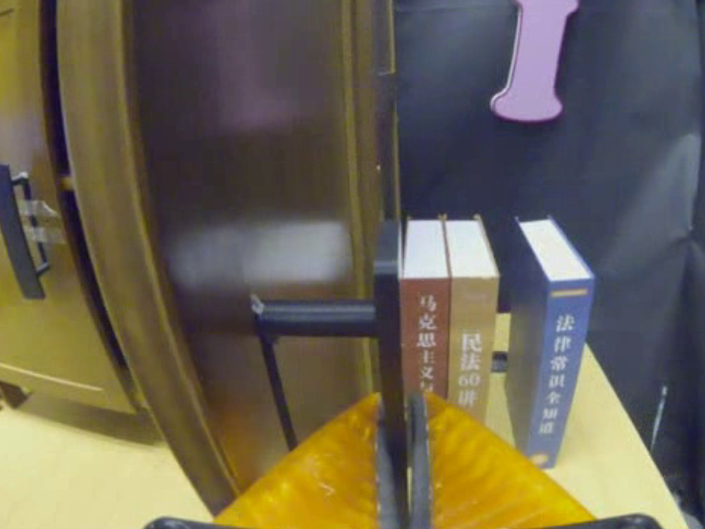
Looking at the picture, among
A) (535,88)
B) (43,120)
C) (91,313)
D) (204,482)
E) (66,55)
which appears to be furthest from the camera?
(535,88)

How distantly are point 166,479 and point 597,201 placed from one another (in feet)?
2.98

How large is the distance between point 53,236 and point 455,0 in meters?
0.77

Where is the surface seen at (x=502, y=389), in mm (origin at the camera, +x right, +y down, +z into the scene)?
(188, 188, 590)

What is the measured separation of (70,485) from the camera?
0.47m

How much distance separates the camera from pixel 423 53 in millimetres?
794

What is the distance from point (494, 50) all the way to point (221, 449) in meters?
0.87

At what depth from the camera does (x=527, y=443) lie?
44.3 centimetres

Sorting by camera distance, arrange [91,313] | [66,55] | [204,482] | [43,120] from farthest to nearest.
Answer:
1. [91,313]
2. [43,120]
3. [204,482]
4. [66,55]

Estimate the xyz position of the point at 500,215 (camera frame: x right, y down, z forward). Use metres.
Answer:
(0.288, -0.106, 0.913)

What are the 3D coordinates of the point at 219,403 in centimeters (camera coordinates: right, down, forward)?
(-4.0, 4.7, 13.6)

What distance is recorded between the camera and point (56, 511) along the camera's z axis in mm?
423

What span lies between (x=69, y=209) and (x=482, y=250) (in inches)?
15.20

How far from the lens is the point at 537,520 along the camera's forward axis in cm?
7.9

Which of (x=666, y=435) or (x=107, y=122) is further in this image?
(x=666, y=435)

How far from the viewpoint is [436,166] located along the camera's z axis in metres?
0.89

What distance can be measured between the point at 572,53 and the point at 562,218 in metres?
0.37

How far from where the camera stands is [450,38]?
77.6cm

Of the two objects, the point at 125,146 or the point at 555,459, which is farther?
the point at 555,459

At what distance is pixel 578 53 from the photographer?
761 mm

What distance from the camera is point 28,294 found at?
0.40 metres

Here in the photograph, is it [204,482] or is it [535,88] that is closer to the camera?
[204,482]

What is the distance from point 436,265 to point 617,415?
32.4 cm
